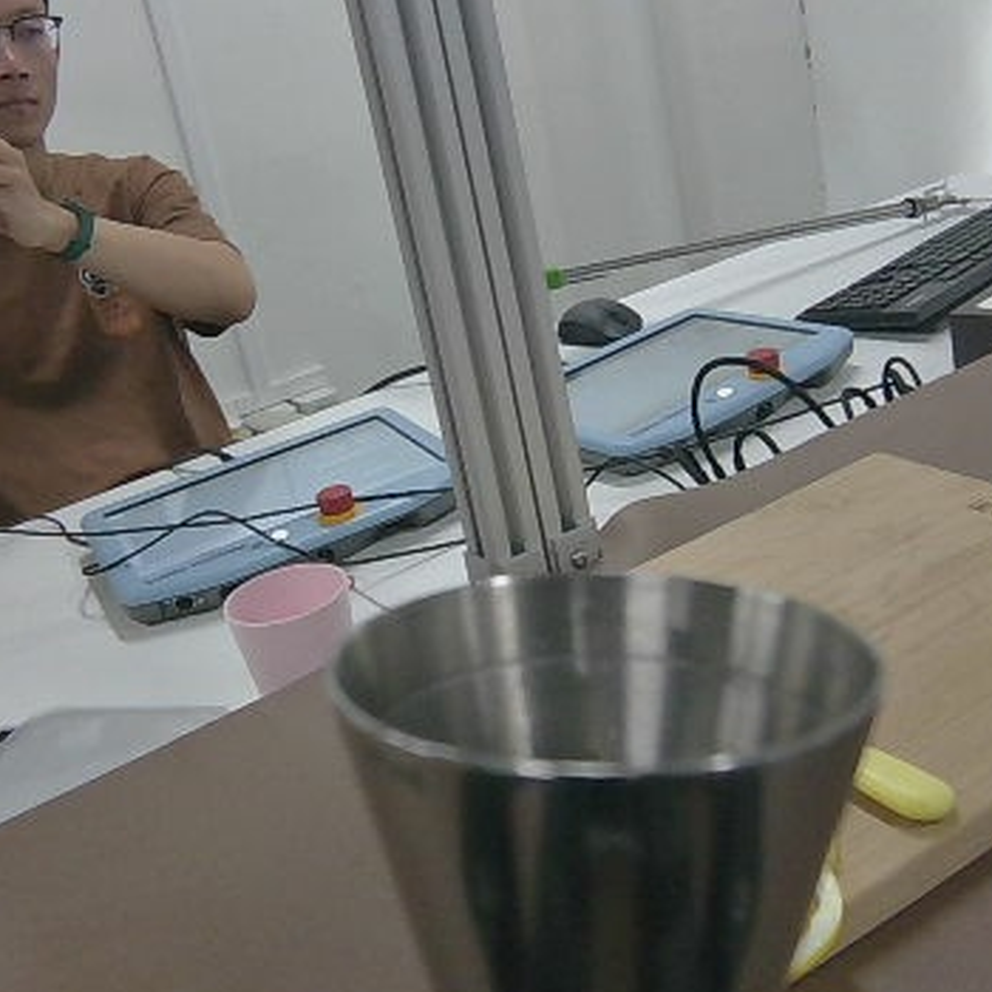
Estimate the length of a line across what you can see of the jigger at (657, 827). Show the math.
Actual span ≈ 4.8 cm
Opposite edges: (378, 827), (834, 827)
Span in pixels = 834 − 378 = 456 px
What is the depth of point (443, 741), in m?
0.161
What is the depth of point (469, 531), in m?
0.662
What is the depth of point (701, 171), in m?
2.721
